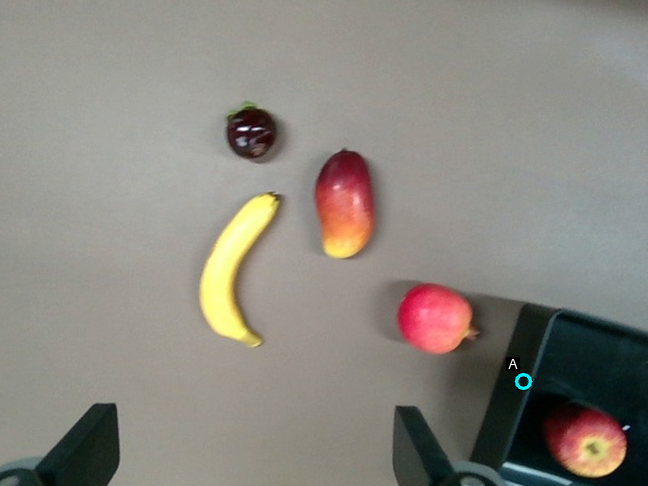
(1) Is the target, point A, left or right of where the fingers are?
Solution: Right, no doubt.
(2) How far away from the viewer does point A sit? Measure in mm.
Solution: It's roughly 474 mm from the lens.
